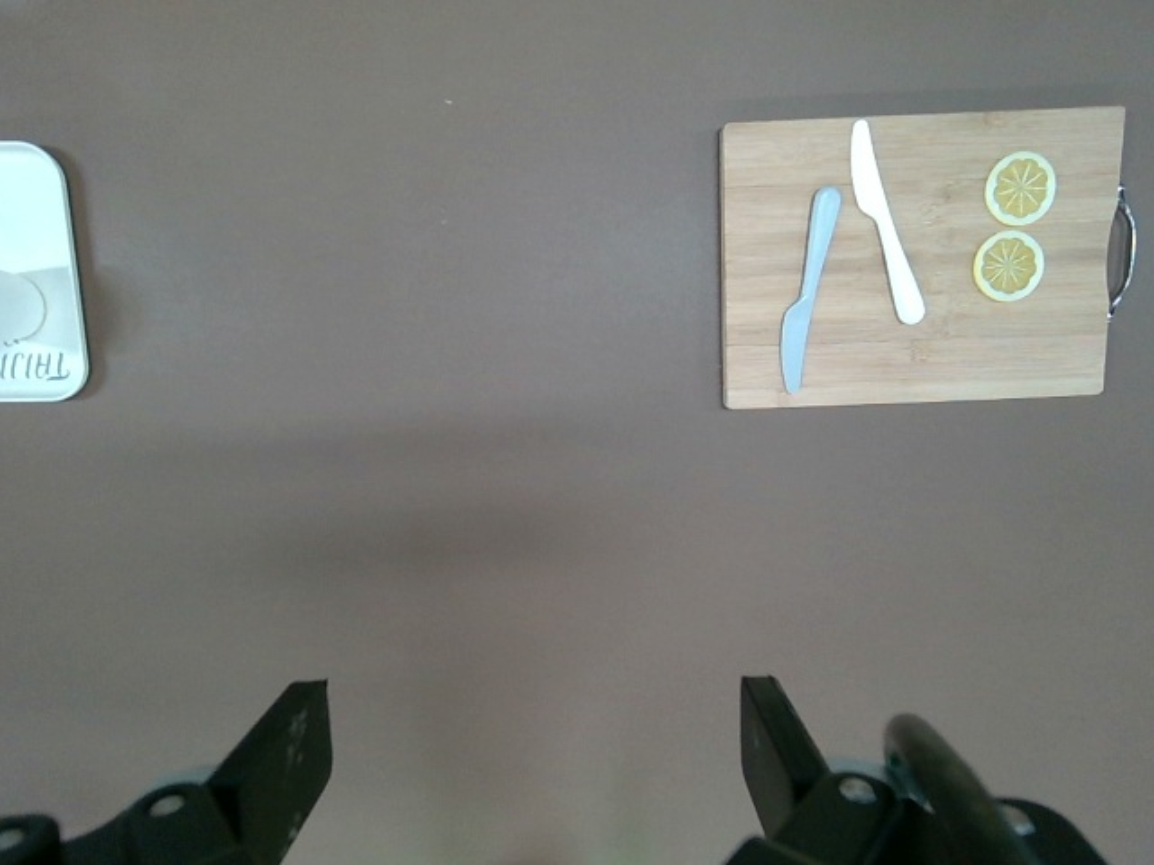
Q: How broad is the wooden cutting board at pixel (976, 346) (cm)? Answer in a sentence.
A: Side to side, the width of the wooden cutting board at pixel (976, 346) is about 32.3cm.
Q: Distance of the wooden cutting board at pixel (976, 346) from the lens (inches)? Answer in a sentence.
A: Relative to the camera, the wooden cutting board at pixel (976, 346) sits at a depth of 23.5in.
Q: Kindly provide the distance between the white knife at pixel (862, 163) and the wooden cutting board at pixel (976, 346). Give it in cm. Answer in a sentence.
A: Measured point to point, the white knife at pixel (862, 163) and the wooden cutting board at pixel (976, 346) are 18.6cm apart.
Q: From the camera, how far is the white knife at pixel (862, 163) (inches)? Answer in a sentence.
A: The white knife at pixel (862, 163) appears at a camera distance of 22.7in.
